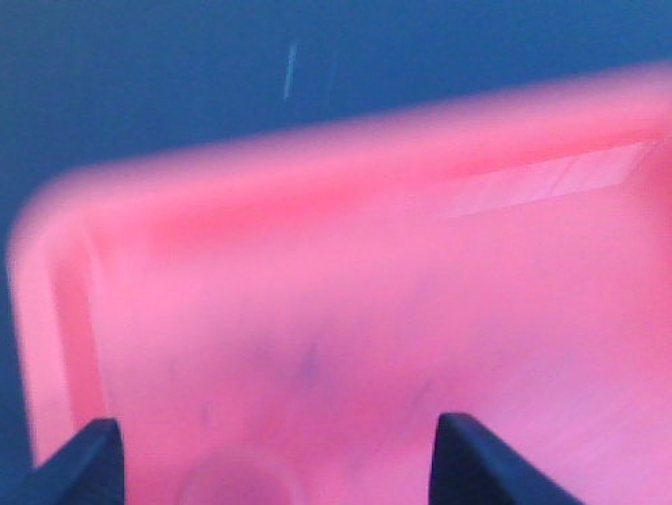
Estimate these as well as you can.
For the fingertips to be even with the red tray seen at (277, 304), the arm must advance 7in.
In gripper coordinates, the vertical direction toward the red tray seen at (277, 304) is down.
